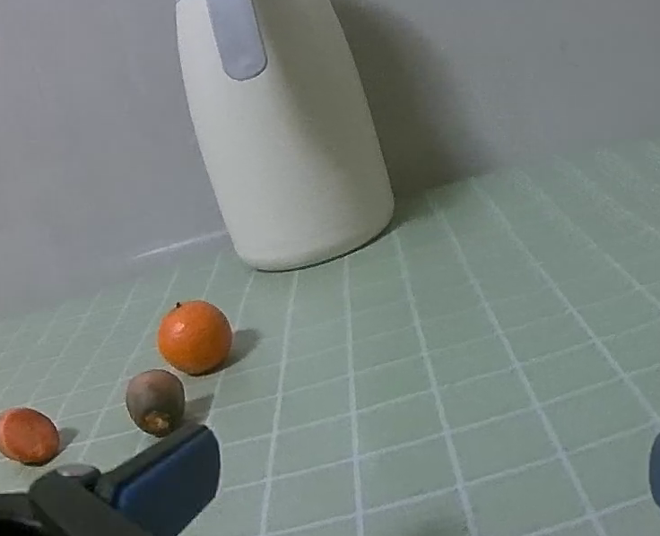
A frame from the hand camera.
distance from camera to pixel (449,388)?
27.9cm, roughly.
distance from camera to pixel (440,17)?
53.4cm, roughly.
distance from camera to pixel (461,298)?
35.5cm, roughly.
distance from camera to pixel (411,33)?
54.0cm, roughly.
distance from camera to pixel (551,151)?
56.4cm, roughly.
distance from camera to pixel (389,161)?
57.7cm, roughly.
